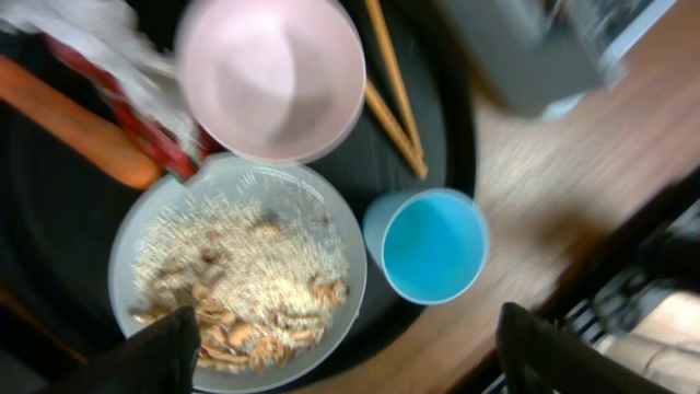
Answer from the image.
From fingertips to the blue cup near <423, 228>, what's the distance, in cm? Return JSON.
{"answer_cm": 21.9}

